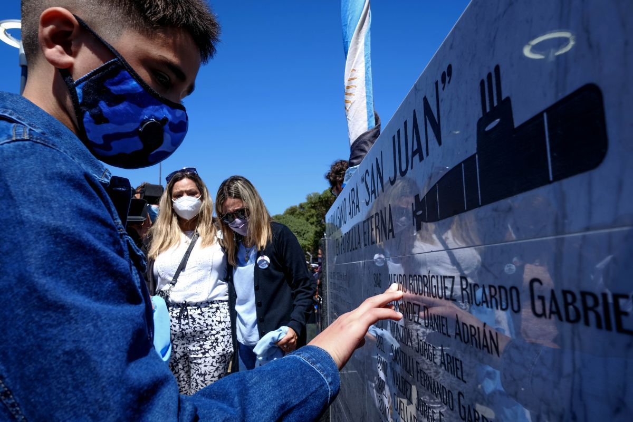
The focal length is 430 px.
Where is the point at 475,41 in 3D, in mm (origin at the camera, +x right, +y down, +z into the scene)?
(370, -394, 1009)

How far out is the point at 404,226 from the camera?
5.10ft

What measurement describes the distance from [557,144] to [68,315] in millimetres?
808

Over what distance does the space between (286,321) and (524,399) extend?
2.54m

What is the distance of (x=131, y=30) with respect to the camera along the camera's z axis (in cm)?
110

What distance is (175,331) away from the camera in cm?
303

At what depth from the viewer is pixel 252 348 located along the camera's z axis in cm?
331

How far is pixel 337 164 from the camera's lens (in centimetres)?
475

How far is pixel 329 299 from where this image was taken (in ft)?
13.9

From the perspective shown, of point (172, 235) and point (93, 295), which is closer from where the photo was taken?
point (93, 295)

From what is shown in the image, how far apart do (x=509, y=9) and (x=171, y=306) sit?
284 centimetres

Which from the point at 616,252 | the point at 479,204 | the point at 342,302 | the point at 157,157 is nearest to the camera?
the point at 616,252

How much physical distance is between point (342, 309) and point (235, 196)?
3.95ft

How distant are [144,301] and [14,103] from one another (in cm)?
46

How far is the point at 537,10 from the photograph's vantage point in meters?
0.76

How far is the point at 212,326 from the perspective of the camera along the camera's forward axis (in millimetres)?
3062

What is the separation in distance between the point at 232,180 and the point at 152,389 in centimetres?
289

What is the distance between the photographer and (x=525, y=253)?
2.64ft

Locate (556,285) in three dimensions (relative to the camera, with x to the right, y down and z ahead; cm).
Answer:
(40, 12, 72)

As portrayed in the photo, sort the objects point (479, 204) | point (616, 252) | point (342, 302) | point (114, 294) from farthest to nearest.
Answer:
point (342, 302)
point (479, 204)
point (114, 294)
point (616, 252)

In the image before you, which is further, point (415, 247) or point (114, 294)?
point (415, 247)

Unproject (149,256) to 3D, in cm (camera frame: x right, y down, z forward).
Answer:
(-128, 35, 333)

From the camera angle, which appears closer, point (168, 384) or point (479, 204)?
point (168, 384)
